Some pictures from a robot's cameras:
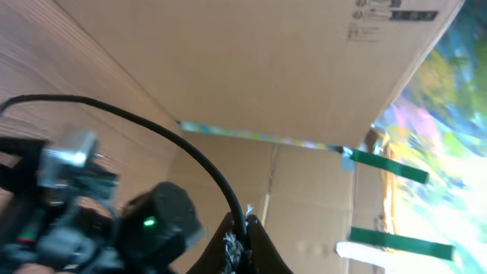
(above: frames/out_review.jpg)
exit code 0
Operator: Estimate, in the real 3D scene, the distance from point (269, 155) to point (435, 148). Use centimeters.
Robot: 64.0 cm
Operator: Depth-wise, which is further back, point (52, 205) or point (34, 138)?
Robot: Point (34, 138)
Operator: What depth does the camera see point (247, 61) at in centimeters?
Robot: 59.4 cm
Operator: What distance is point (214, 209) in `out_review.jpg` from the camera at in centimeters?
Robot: 98.7 cm
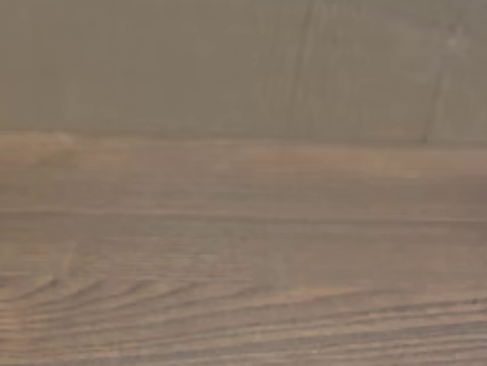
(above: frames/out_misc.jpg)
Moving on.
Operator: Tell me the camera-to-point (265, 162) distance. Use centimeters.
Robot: 58.6 cm
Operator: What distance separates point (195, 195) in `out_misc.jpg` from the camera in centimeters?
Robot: 51.0 cm
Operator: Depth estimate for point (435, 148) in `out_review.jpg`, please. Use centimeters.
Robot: 94.0 cm
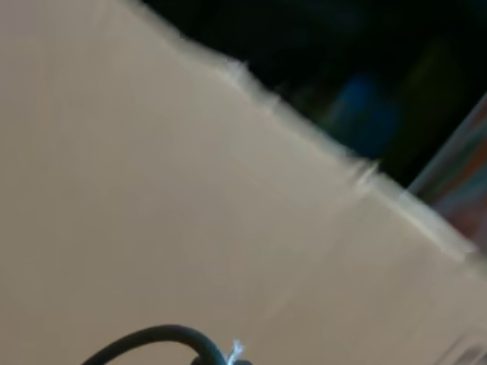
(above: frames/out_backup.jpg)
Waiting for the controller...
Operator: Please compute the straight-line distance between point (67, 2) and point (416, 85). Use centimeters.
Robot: 199.9 cm
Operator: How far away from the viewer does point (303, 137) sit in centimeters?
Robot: 45.9 cm
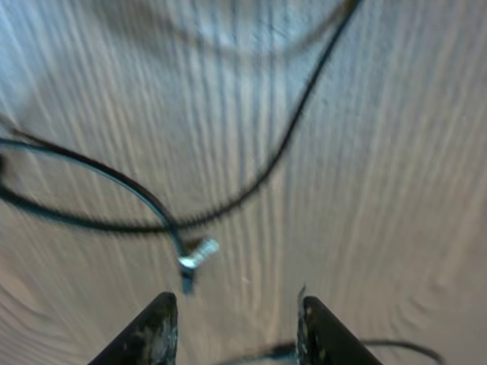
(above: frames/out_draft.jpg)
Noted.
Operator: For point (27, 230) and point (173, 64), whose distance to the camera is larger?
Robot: Point (27, 230)
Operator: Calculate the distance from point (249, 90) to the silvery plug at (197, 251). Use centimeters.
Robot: 10.9 cm
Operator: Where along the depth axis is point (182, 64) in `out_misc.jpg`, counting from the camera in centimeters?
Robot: 59.6 cm
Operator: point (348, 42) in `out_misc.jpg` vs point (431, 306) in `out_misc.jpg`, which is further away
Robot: Point (348, 42) in `out_misc.jpg`
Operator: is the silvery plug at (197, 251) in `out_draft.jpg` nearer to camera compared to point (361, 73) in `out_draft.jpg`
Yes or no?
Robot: No
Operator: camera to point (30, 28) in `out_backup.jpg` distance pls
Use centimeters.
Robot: 43.2 cm
